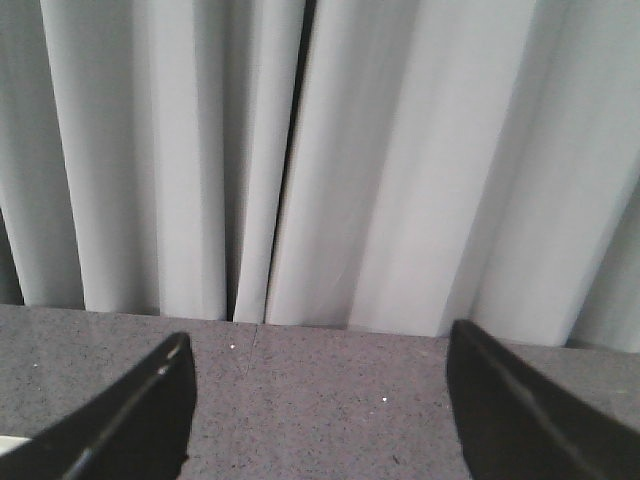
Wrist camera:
[request] What's the camera's distance to the point at x=457, y=71?
[reply] The depth of the point at x=457, y=71 is 52.0 cm.
[request] What distance separates the point at x=590, y=369 from the camera?
[reply] The distance between the lens and the point at x=590, y=369 is 64.4 cm.
[request] Quick one: depth of the point at x=222, y=347?
[reply] The scene depth at the point at x=222, y=347 is 62.3 cm.
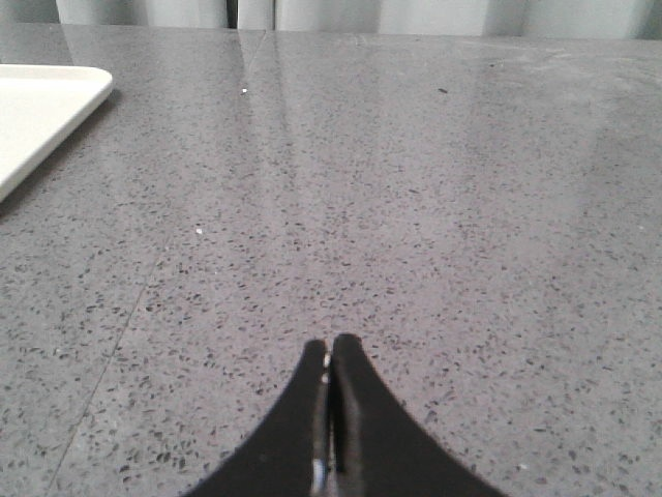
[request] What's the camera's distance to the point at x=610, y=344?
[reply] The depth of the point at x=610, y=344 is 19.4 cm.
[request] What distance separates the point at x=643, y=107 from the camera?
[reply] The distance between the lens and the point at x=643, y=107 is 40.5 cm.
[request] Quick one: depth of the point at x=56, y=84?
[reply] The scene depth at the point at x=56, y=84 is 39.7 cm.
